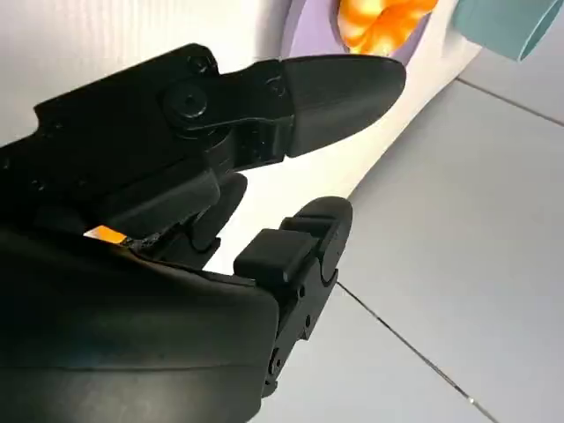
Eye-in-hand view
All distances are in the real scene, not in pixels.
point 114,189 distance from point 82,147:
9 millimetres
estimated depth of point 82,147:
61 millimetres
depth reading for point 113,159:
62 millimetres
